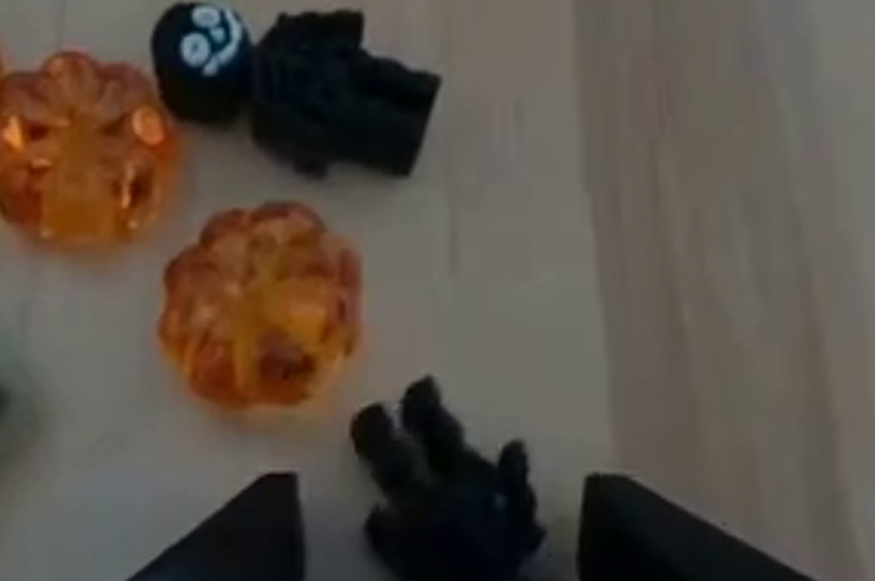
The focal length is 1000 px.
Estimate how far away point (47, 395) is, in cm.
11.1
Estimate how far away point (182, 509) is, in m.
0.108
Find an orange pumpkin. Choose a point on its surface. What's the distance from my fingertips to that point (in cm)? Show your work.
Where the fingertips would meet: at (437, 517), depth ≈ 10.9 cm
Orange pumpkin: at (264, 282), depth ≈ 10.5 cm
Ahead = object depth − fingertip depth = 10.5 − 10.9 = -0.4 cm
Right of the fingertips ≈ -1.8 cm
Down from the fingertips ≈ -2.5 cm
Total distance = √(ahead² + right² + down²) = √((-0.4)² + (-1.8)² + (-2.5)²) = 3.1 cm
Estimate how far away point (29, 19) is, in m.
0.127
